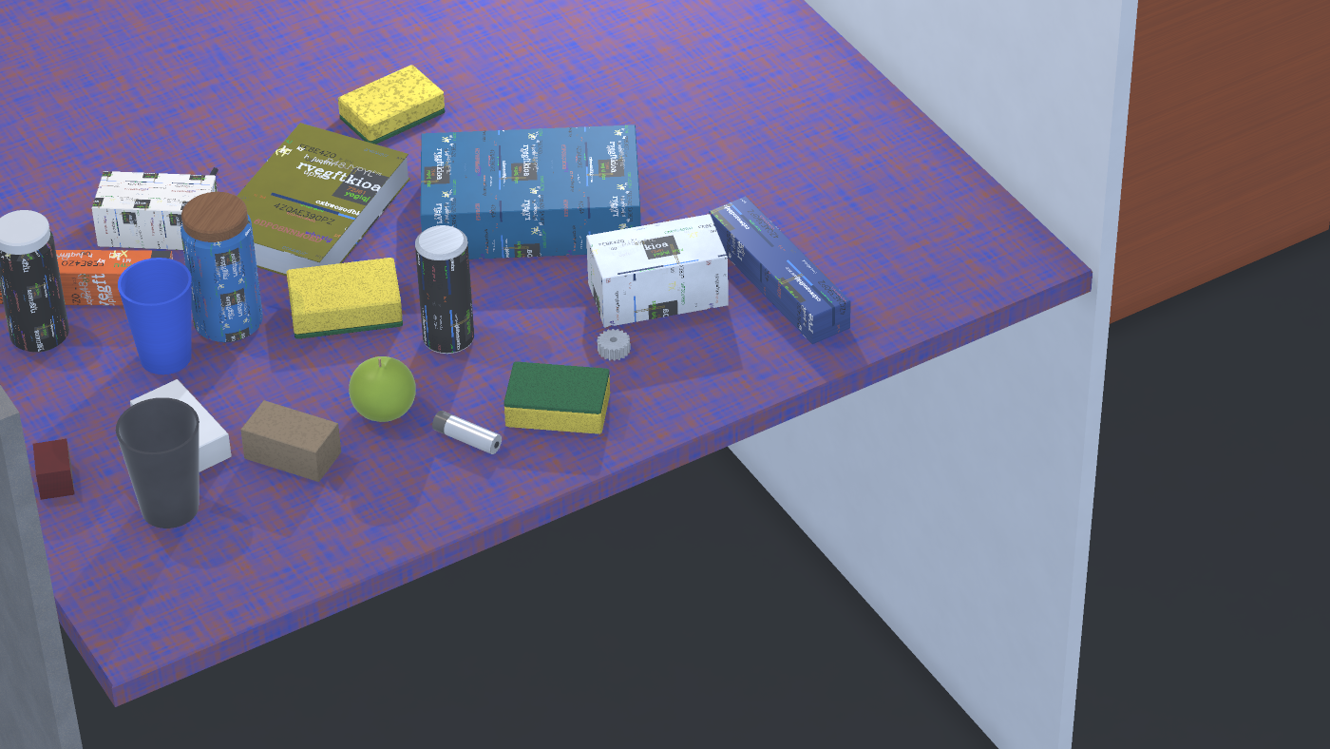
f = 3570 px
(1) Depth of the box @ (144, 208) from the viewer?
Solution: 376 cm
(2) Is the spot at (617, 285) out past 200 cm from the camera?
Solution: yes
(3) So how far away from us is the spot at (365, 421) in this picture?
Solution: 359 cm
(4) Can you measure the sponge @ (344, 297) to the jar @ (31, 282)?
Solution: 32 cm
